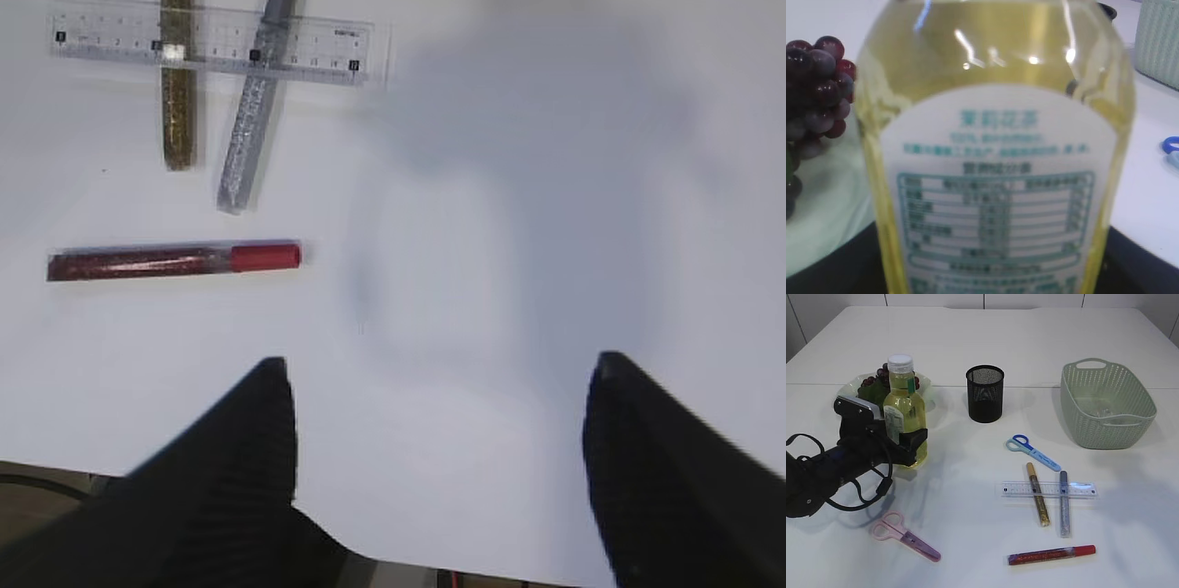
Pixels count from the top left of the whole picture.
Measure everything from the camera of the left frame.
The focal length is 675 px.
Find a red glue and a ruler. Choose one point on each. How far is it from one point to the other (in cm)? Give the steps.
Red glue: at (173, 262), depth ≈ 34.8 cm
Ruler: at (209, 40), depth ≈ 35.1 cm
Difference in the image plane ≈ 11.6 cm
Depth difference = 35.1 − 34.8 = 0.3 cm
Total distance = √(difference in the image plane² + depth difference²) = √(11.6² + 0.3²) = 11.6 cm
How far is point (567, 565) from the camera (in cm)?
35.1
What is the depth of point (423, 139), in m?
0.351
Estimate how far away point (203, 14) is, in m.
0.352
